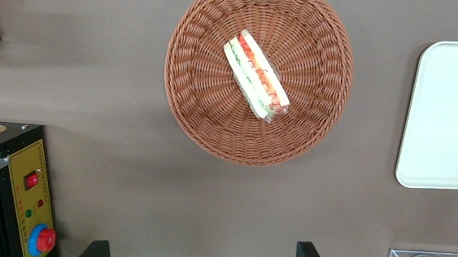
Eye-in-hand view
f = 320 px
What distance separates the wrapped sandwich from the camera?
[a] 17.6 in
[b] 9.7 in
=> [a] 17.6 in
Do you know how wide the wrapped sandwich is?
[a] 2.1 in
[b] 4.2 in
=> [a] 2.1 in
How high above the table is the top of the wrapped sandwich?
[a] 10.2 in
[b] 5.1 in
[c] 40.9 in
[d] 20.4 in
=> [b] 5.1 in
